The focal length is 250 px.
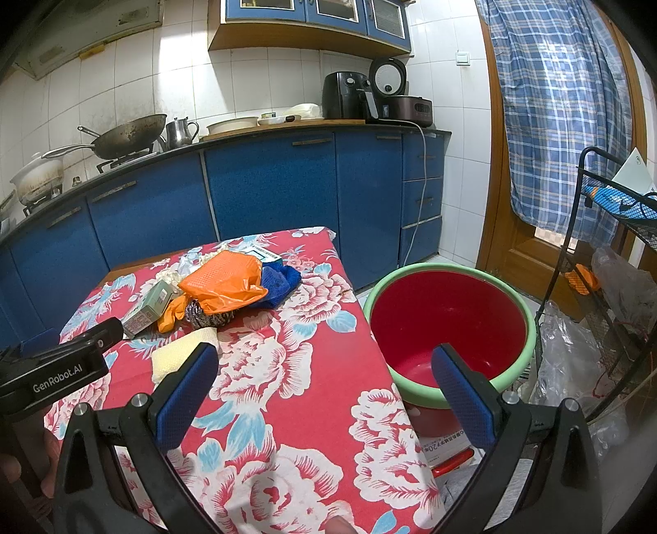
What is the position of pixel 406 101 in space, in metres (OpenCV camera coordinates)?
(0.395, -0.842, 0.987)

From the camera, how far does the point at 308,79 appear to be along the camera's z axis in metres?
1.112

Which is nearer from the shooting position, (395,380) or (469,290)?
(395,380)

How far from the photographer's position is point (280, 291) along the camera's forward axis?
0.321m

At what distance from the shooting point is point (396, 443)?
0.156m

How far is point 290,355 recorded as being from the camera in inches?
9.78

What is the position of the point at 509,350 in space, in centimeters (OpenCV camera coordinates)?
(27.9, 11.9, 29.7)

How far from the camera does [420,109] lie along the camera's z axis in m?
1.013

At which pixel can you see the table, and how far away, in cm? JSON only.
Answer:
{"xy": [288, 393], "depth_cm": 20.8}

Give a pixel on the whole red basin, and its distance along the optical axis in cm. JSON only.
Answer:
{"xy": [448, 312], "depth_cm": 43.3}

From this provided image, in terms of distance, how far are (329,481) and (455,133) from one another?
1.525 m

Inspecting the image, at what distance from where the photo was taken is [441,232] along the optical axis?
146.9 centimetres

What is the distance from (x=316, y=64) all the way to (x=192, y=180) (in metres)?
1.090

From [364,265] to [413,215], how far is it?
1.287 ft

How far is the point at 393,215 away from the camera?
1160 mm

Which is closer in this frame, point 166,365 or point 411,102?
point 166,365

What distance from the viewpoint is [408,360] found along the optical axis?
0.503 metres

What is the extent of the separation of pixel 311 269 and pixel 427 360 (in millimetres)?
334
